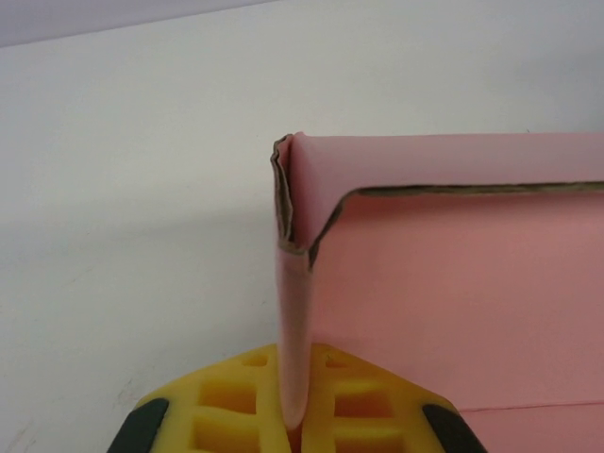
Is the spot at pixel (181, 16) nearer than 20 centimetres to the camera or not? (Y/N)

N

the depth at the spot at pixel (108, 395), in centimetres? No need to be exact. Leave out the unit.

17

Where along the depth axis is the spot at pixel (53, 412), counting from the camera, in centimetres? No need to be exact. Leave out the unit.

17

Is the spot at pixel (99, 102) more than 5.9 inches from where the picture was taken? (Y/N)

Y

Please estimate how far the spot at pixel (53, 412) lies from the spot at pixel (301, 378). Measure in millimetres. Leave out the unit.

156

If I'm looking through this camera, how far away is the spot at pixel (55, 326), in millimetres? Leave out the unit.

191

